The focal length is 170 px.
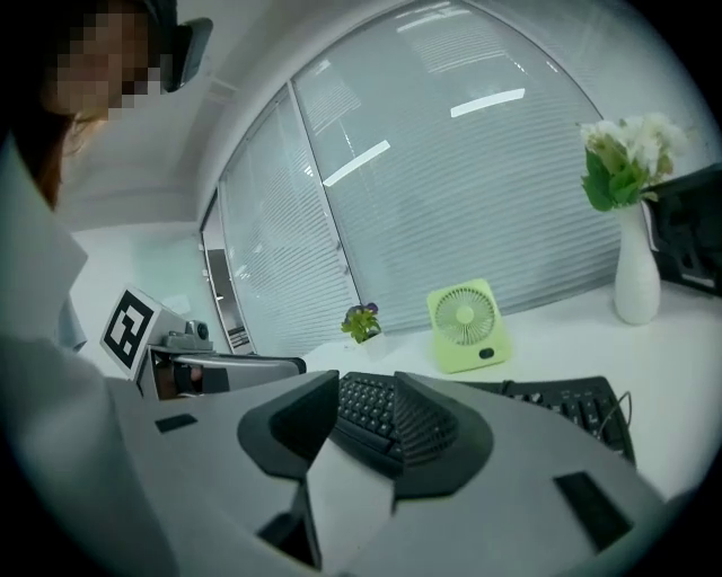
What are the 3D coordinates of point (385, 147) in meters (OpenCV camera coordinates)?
(0.076, -0.465, 0.471)

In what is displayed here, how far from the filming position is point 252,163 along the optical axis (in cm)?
82.0

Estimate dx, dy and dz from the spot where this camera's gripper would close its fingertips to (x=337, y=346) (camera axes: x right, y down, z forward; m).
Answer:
(-0.085, 0.172, 0.510)

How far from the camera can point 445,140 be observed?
378 mm

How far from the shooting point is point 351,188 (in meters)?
0.562

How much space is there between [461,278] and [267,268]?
35.27 inches

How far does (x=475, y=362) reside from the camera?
243mm

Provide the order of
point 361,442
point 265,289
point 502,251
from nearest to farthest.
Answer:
point 361,442
point 502,251
point 265,289

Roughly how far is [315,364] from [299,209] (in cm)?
62.4

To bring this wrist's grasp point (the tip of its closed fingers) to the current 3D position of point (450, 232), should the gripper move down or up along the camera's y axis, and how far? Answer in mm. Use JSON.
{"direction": "up", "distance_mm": 206}

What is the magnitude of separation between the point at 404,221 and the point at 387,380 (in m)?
0.439

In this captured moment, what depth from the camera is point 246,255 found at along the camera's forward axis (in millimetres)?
951

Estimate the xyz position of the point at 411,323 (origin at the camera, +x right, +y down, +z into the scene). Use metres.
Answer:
(0.159, 0.122, 0.539)

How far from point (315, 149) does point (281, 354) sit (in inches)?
42.36

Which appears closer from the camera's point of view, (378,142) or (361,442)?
(361,442)

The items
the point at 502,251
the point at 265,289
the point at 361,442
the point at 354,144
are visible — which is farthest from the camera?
the point at 265,289

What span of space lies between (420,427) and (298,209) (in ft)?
2.623

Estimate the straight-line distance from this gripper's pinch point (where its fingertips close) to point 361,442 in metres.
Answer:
0.150

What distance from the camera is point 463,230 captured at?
16.57 inches

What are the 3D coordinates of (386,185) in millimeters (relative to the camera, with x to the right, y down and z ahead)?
(77, -329, 502)

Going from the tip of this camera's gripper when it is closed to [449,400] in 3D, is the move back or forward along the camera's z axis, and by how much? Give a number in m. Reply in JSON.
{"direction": "back", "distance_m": 0.045}

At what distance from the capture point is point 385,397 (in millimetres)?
232

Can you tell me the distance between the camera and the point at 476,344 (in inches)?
9.99

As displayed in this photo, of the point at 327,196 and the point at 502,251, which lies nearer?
the point at 502,251

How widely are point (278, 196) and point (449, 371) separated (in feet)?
3.117

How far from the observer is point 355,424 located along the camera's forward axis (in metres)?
0.198

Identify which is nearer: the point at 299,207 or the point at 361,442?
the point at 361,442
